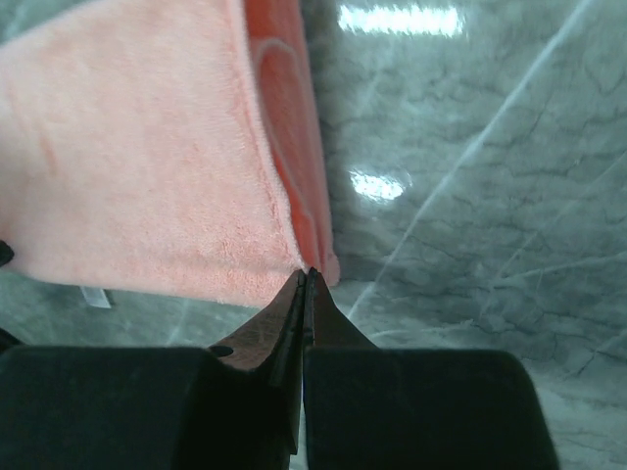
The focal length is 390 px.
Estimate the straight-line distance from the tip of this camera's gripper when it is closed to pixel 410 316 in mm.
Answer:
46

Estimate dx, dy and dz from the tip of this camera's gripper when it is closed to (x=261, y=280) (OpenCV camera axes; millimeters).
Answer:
(-21, 2, 20)

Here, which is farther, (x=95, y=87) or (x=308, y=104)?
(x=95, y=87)

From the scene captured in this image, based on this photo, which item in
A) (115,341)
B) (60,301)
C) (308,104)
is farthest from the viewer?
(60,301)

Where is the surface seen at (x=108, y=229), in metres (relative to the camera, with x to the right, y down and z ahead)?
(-0.119, -0.002, 0.214)

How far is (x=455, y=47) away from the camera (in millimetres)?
118

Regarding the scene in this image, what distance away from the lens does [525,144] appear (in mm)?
118

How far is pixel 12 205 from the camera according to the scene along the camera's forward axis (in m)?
0.250

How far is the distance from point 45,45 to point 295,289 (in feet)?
0.554

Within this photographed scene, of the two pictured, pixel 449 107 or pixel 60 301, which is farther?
pixel 60 301

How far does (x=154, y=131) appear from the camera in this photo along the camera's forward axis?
6.71 inches

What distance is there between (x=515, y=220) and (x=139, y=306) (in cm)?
22.9

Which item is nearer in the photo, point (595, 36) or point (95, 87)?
point (595, 36)

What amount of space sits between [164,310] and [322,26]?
0.188 m

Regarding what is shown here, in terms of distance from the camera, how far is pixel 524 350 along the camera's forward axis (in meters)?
0.140

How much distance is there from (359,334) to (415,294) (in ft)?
0.241

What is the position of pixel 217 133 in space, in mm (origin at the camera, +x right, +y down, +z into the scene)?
(-41, -40, 153)

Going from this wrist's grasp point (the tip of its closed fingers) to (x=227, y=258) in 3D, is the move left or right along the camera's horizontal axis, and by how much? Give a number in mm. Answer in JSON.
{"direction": "left", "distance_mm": 37}

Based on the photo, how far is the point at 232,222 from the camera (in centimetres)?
16.7

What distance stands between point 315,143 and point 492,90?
0.062m

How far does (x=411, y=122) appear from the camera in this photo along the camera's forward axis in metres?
0.132

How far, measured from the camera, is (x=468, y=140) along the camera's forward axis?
0.412 ft

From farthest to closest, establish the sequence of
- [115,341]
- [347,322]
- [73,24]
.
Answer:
[115,341]
[73,24]
[347,322]

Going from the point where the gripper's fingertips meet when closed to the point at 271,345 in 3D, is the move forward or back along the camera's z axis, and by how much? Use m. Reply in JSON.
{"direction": "back", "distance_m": 0.071}

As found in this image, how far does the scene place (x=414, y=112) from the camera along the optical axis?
0.130 m

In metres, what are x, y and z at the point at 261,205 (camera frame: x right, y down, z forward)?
(-0.024, -0.011, 0.155)

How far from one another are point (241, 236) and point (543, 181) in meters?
0.115
